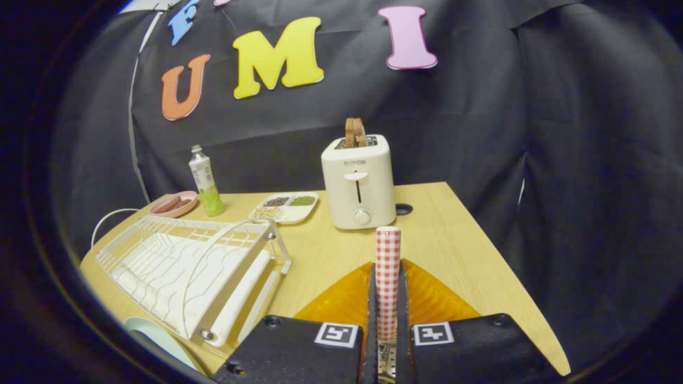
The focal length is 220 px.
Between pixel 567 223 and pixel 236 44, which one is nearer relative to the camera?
pixel 567 223

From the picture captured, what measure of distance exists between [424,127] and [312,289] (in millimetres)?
635

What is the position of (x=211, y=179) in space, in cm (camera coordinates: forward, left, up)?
(55.1, 37.3, 3.2)

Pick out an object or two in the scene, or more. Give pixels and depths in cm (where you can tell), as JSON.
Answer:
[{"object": "white cable", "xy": [96, 230]}, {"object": "bottle", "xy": [204, 183], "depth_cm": 53.7}, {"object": "white wire dish rack", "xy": [187, 268]}, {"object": "small pink dish", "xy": [174, 204]}, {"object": "divided white tray", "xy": [284, 207], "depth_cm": 56.4}, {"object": "spoon", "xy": [387, 282]}]

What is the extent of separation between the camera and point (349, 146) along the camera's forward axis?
44.7 centimetres

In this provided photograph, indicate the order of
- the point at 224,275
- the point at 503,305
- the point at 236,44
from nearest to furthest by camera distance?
the point at 503,305 → the point at 224,275 → the point at 236,44

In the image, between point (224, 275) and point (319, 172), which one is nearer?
point (224, 275)

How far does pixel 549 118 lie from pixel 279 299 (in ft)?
2.843

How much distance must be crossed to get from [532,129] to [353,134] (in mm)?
654

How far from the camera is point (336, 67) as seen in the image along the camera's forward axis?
0.633 metres

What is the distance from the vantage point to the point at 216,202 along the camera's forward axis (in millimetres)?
576

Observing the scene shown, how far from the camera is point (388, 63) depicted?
597 millimetres

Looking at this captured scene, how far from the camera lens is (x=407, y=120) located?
0.669m

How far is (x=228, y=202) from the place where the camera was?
69.7 centimetres

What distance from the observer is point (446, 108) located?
631mm

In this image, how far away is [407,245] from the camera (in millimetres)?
370

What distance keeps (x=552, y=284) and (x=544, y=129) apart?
24.67 inches

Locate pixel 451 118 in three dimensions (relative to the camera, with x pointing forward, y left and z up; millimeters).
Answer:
(641, -358, 280)
